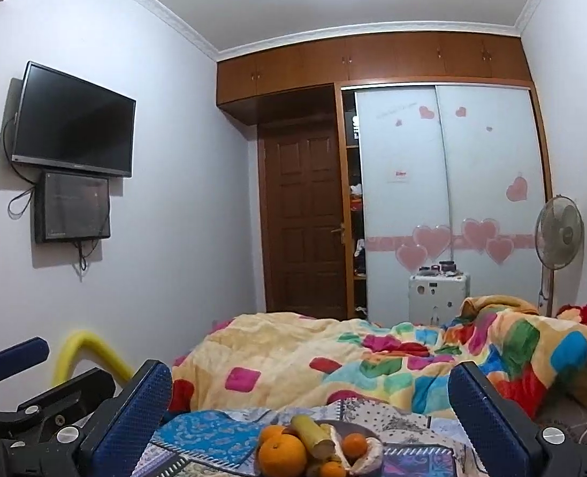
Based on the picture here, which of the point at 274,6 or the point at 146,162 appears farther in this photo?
the point at 274,6

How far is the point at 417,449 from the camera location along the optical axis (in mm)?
410

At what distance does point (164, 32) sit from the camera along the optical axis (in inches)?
73.69

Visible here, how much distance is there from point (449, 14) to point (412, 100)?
0.817 metres

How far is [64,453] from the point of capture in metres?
0.055

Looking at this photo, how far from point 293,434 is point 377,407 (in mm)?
293

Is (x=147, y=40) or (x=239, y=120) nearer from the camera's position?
(x=147, y=40)

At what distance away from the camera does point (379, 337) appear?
46.75 inches

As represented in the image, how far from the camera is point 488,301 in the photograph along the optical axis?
3.605 ft

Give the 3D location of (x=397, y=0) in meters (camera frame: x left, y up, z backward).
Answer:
(-0.702, 1.724, -1.833)

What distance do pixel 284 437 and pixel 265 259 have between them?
2.814 m

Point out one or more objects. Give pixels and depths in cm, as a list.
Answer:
- plate (365,476): 36.8 cm

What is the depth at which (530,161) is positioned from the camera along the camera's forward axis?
6.202 feet

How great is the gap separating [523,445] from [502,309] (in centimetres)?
112.5

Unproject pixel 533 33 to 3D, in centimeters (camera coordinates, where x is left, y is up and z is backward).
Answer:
(-170.7, 158.0, -160.0)

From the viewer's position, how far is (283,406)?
722mm

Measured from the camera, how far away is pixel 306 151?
3045 millimetres

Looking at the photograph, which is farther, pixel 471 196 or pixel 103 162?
pixel 471 196
